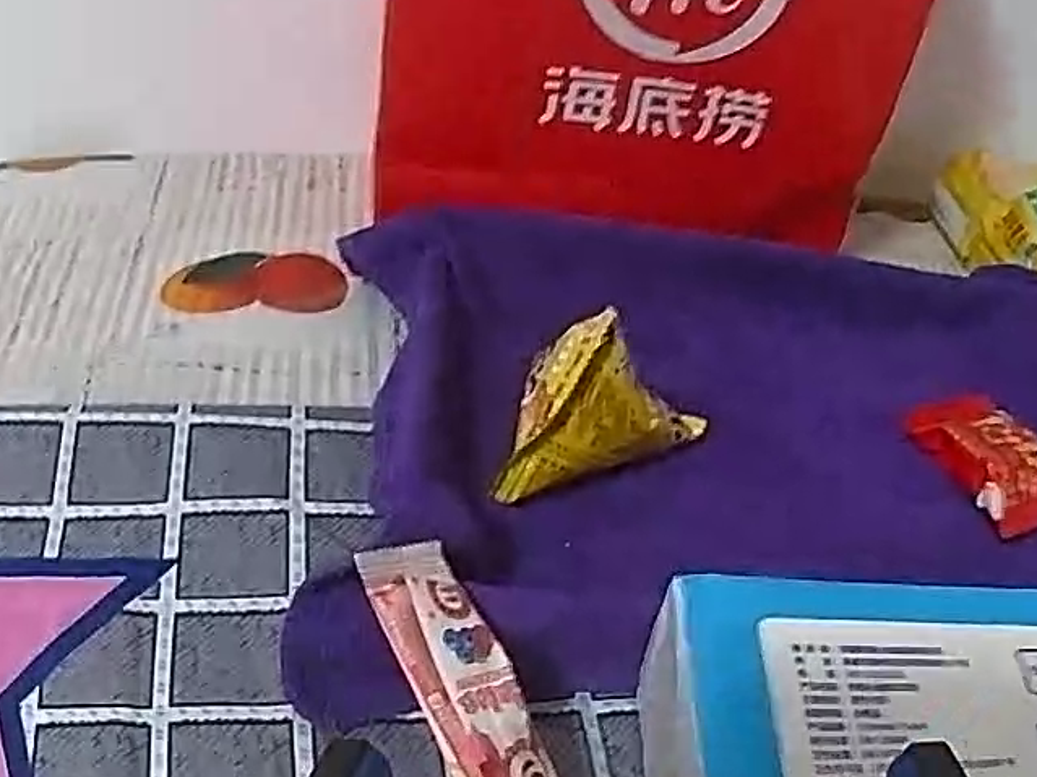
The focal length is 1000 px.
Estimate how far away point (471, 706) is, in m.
0.24
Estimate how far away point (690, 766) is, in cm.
23.8
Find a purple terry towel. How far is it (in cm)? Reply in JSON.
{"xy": [804, 356], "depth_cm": 43.4}
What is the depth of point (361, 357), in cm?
38.6
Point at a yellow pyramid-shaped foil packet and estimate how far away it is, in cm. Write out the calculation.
Pixel: (588, 414)
Edges: (558, 338), (604, 470)
Apparent size = √((604 - 558)² + (470 - 338)²) = 140 px
True size ≈ 4.7 cm
Depth = focal length × true size / apparent size = 1000 × 4.7 / 140 = 33.6 cm
